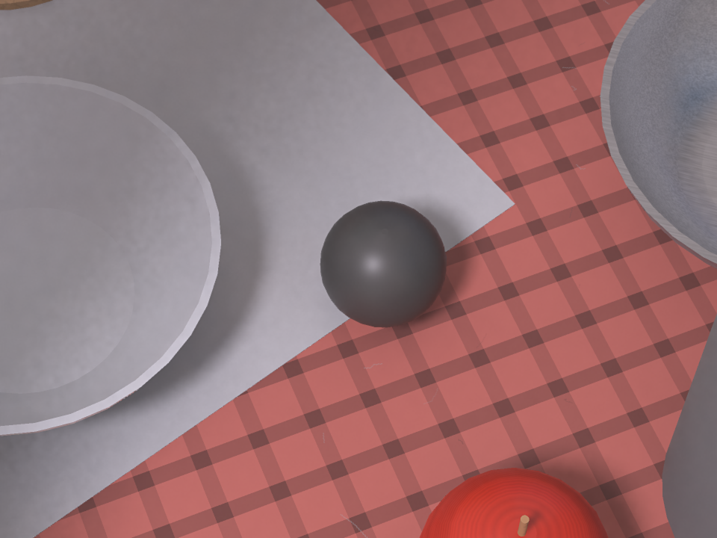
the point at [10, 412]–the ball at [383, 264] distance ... 131 millimetres.
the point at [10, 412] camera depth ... 621 millimetres.
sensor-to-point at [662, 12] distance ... 678 millimetres.
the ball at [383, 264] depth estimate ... 619 millimetres.
